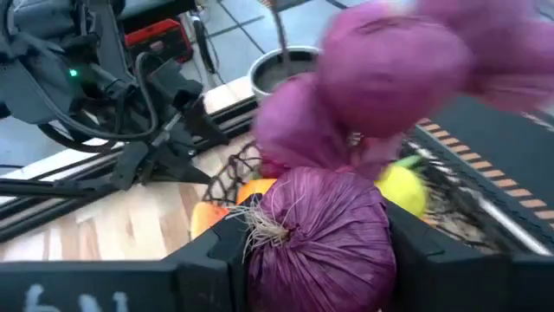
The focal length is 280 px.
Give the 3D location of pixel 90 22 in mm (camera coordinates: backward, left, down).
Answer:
(-316, 214, -154)

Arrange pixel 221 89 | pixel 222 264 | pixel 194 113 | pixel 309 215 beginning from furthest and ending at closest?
pixel 221 89 > pixel 194 113 > pixel 309 215 > pixel 222 264

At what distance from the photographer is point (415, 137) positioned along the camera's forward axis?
45.7cm

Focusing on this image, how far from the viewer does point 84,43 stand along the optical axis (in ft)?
0.992

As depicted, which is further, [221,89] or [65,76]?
[221,89]

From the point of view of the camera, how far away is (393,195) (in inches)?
11.37

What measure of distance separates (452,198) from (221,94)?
1.578 ft

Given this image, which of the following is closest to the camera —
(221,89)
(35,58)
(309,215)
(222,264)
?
(222,264)

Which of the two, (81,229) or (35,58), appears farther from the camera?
(81,229)

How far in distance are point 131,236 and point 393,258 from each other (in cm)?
47.2

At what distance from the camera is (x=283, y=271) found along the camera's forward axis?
0.074 m

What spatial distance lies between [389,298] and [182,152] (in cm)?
34.5

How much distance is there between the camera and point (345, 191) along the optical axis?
0.272ft

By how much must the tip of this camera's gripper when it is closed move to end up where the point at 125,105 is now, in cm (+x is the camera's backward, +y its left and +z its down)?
(-22.2, 19.3, -8.0)

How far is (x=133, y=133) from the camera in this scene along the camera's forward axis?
1.098ft

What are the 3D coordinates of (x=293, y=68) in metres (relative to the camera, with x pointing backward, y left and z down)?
(-0.453, -0.024, -0.143)

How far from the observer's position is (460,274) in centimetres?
5.1

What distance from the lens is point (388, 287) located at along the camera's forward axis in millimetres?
73

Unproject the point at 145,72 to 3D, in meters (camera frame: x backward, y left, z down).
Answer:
(-0.329, 0.156, -0.100)

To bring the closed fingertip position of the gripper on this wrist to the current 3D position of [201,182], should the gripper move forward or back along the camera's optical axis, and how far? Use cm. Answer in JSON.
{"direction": "forward", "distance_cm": 27.2}

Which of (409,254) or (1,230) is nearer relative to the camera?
(409,254)

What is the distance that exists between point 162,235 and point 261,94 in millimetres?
271

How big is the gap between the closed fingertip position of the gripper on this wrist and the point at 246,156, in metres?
0.413

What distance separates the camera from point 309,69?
45.4 cm

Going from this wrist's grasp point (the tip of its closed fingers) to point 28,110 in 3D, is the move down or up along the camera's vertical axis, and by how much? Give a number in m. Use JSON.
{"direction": "up", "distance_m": 0.064}

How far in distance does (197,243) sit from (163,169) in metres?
0.314
